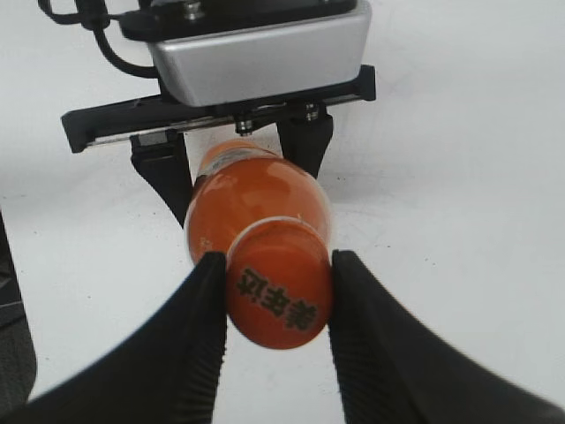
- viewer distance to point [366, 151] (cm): 36.0
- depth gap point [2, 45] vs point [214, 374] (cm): 20.0
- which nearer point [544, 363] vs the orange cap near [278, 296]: orange cap near [278, 296]
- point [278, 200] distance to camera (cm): 14.6
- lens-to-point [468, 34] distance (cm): 36.5
